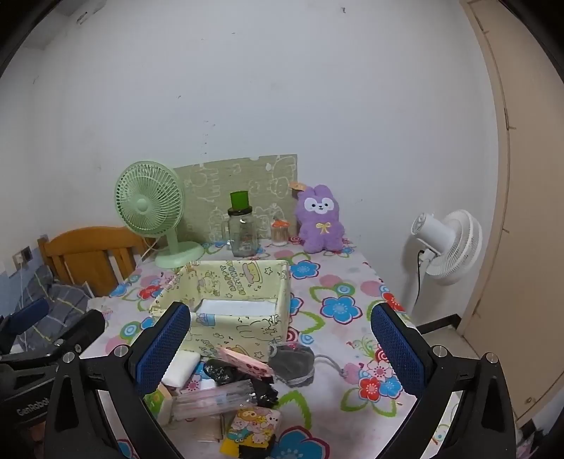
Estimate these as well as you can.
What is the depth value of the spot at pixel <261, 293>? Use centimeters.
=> 40
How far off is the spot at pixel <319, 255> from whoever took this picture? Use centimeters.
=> 60
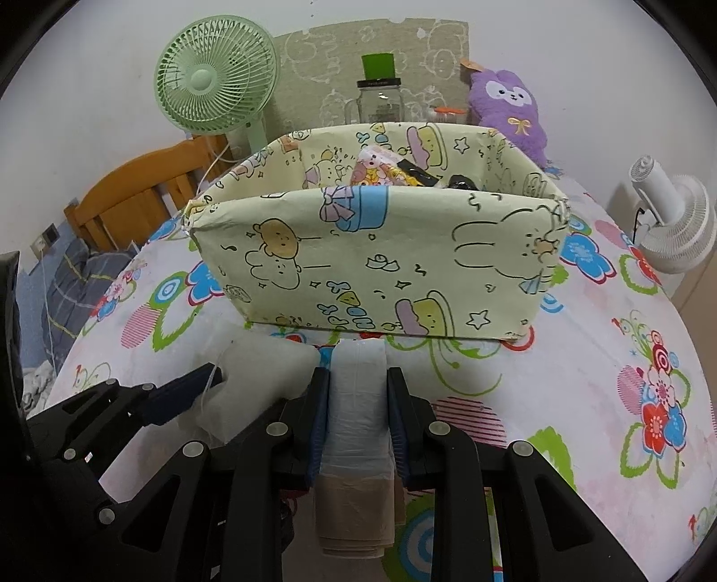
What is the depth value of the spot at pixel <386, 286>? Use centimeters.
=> 14
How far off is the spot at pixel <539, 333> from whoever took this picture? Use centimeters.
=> 15
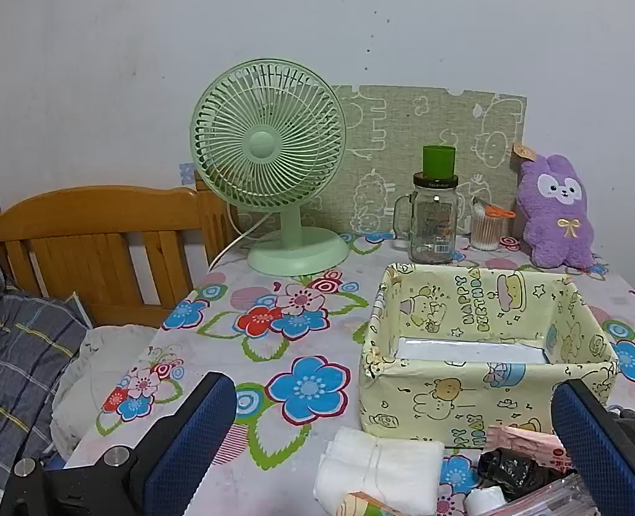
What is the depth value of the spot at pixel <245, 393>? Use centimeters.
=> 36
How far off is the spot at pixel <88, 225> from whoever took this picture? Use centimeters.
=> 80
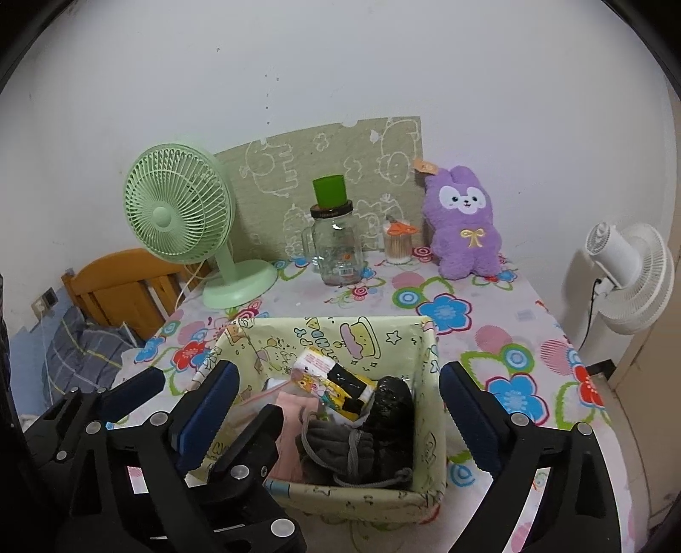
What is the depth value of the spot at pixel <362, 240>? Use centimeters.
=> 56
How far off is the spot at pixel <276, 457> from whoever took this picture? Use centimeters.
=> 9
